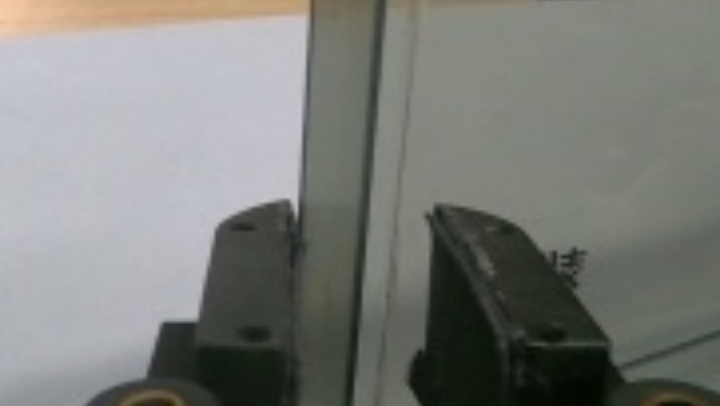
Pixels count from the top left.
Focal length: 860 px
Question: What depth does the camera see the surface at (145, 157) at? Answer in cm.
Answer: Approximately 18.9 cm

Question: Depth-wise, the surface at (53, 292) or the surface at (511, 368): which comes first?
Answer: The surface at (511, 368)

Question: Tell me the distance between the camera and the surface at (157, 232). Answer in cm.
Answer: Approximately 17.7 cm

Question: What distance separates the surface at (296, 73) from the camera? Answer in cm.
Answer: Approximately 22.9 cm

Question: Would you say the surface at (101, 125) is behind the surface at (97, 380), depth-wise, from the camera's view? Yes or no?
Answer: Yes

